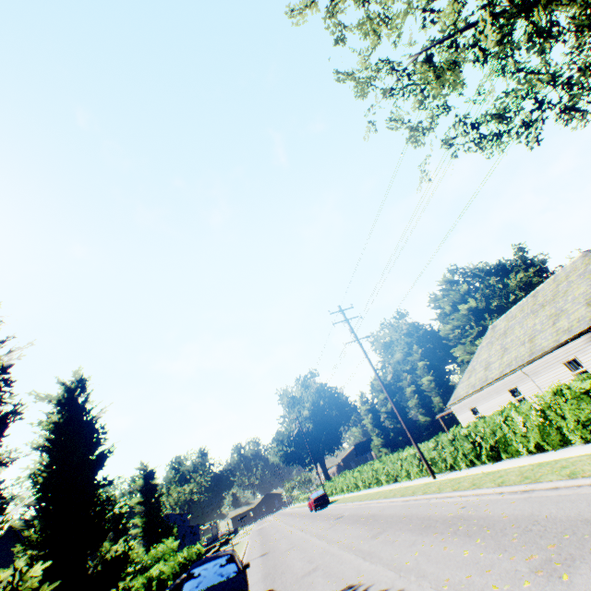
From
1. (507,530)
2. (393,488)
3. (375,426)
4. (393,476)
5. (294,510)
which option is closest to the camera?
(507,530)

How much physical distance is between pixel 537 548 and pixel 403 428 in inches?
1971

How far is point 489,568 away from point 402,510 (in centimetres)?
914

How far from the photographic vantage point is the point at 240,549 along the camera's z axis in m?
27.2

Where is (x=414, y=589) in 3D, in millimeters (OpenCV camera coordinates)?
(2248, 5571, 5598)

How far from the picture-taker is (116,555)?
1104 cm

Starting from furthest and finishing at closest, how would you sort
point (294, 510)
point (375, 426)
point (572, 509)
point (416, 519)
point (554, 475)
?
point (294, 510) → point (375, 426) → point (416, 519) → point (554, 475) → point (572, 509)

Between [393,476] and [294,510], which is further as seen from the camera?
[294,510]

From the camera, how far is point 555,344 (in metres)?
18.0

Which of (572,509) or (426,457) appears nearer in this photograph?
(572,509)

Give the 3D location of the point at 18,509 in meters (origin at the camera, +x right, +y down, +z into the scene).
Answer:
(-7.17, 5.52, 7.63)

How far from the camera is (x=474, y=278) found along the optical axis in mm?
76562

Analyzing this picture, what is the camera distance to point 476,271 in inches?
3073

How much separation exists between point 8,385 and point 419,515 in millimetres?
13804

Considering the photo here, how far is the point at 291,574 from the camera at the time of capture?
35.4 feet

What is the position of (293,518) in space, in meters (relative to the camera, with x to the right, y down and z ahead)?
(-0.29, 27.71, 36.72)

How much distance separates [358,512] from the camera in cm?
1791

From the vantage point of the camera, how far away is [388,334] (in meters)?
67.9

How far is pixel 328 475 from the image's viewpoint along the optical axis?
2547 inches

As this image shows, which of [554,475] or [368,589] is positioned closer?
[368,589]

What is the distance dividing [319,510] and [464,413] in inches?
726

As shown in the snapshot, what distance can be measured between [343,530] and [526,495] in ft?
32.0

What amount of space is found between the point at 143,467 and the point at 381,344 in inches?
2286
